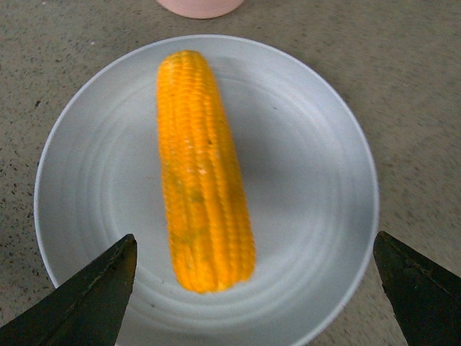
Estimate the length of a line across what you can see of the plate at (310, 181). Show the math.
Actual span: about 21.9 cm
Opposite edges: (34, 190), (378, 190)
Span in the image = 378 - 34 = 344 px
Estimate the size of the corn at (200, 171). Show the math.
Actual span: about 14.8 cm
Opposite edges: (182, 51), (218, 291)
Span in the image = sqrt((218 - 182)^2 + (291 - 51)^2) = 243 px
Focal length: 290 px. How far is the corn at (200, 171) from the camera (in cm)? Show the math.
Distance = focal length * actual span / span in the image = 290 * 14.8 / 243 = 17.7 cm
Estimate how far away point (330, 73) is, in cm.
24.1
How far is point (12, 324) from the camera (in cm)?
6.2
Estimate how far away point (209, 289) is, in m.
0.154
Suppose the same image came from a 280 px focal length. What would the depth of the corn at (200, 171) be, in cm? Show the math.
Distance = focal length * actual span / span in the image = 280 * 14.8 / 243 = 17.1 cm
